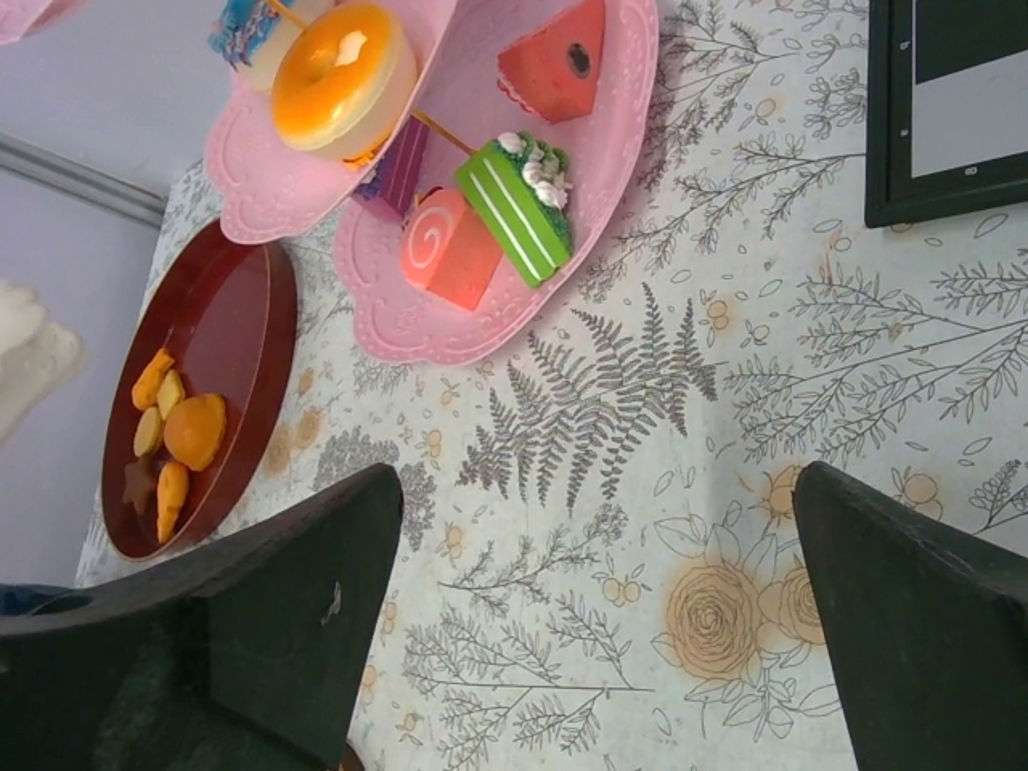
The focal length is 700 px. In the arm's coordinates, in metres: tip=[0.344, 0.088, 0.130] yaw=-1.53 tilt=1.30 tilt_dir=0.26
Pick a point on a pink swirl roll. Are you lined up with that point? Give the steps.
Pink swirl roll: at (450, 246)
Where the gripper would land if it went straight down: (824, 541)
Error right in the image ≈ -0.167 m
Error up in the image ≈ 0.165 m
Image right, in the arm's axes = (cos(yaw), sin(yaw)) = (cos(-1.53), sin(-1.53)) = (0.041, -0.999)
Image up, in the arm's axes = (-sin(yaw), cos(yaw)) = (0.999, 0.041)
Move = error right × image right + error up × image up = -0.167 × (0.041, -0.999) + 0.165 × (0.999, 0.041) = (0.158, 0.174) m
Target = tip + move = (0.344, 0.088) + (0.158, 0.174) = (0.502, 0.262) m
Length of the move = √(0.158² + 0.174²) = 0.235 m
Lined up (within 0.02 m)? 0.235 ≥ 0.02, so no
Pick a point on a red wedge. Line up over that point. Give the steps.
Red wedge: at (559, 61)
Where the gripper would land if it went straight down: (824, 541)
Error right in the image ≈ -0.095 m
Error up in the image ≈ 0.247 m
Image right, in the arm's axes = (cos(yaw), sin(yaw)) = (cos(-1.53), sin(-1.53)) = (0.041, -0.999)
Image up, in the arm's axes = (-sin(yaw), cos(yaw)) = (0.999, 0.041)
Move = error right × image right + error up × image up = -0.095 × (0.041, -0.999) + 0.247 × (0.999, 0.041) = (0.243, 0.105) m
Target = tip + move = (0.344, 0.088) + (0.243, 0.105) = (0.587, 0.193) m
Length of the move = √(0.243² + 0.105²) = 0.265 m
Lined up to begin with (within 0.02 m)? 0.265 ≥ 0.02, so no
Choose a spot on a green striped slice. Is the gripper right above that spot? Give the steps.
Green striped slice: at (516, 199)
Where the gripper would land if it went straight down: (824, 541)
Error right in the image ≈ -0.119 m
Error up in the image ≈ 0.172 m
Image right, in the arm's axes = (cos(yaw), sin(yaw)) = (cos(-1.53), sin(-1.53)) = (0.041, -0.999)
Image up, in the arm's axes = (-sin(yaw), cos(yaw)) = (0.999, 0.041)
Move = error right × image right + error up × image up = -0.119 × (0.041, -0.999) + 0.172 × (0.999, 0.041) = (0.167, 0.126) m
Target = tip + move = (0.344, 0.088) + (0.167, 0.126) = (0.511, 0.214) m
Length of the move = √(0.167² + 0.126²) = 0.209 m
Lined up (within 0.02 m)? 0.209 ≥ 0.02, so no
